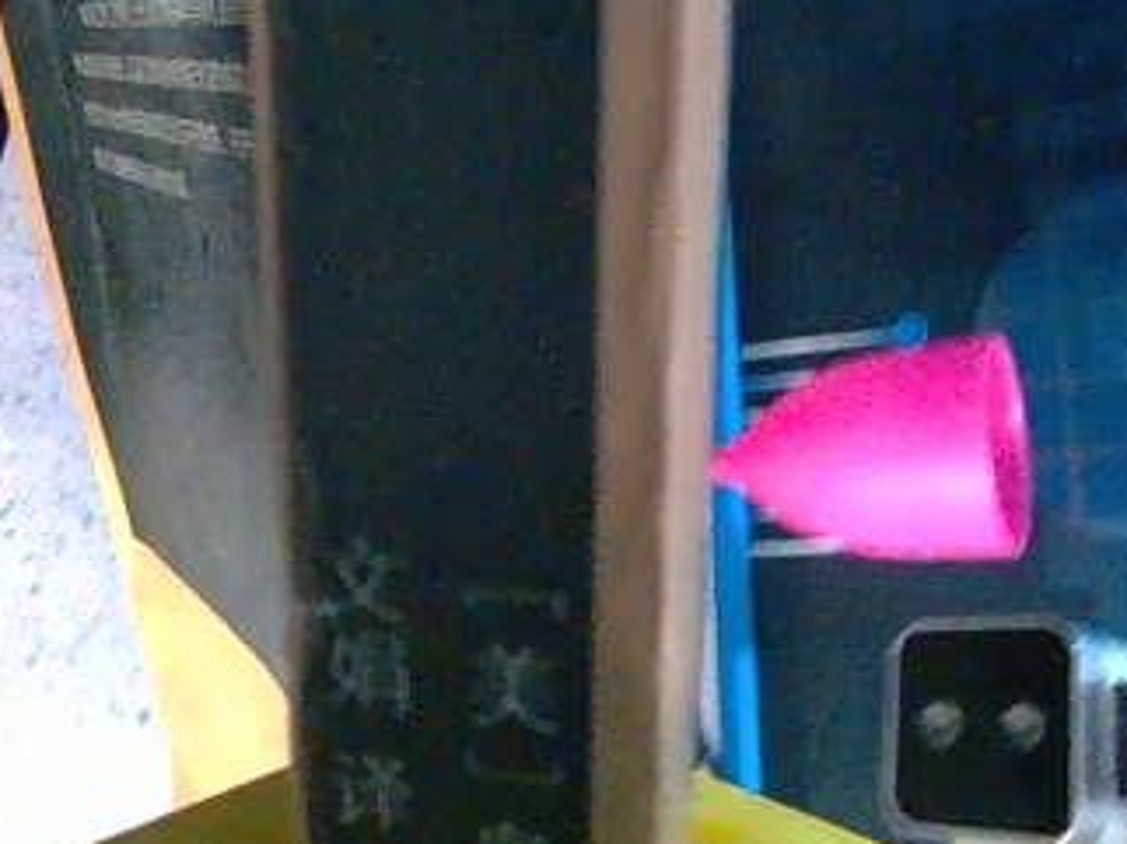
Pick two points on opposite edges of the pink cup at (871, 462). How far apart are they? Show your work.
True size ≈ 7.9 cm
Endpoints: (871, 355), (871, 558)
Size in pixels = 558 − 355 = 203 px
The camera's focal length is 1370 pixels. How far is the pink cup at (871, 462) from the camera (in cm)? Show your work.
Depth = focal length × true size / size in pixels = 1370 × 7.9 / 203 = 53.3 cm
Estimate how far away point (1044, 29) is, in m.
0.724
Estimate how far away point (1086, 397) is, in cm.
68.3
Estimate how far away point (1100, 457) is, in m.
0.674
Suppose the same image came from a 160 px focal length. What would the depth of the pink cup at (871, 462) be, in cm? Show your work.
Depth = focal length × true size / size in pixels = 160 × 7.9 / 203 = 6.2 cm
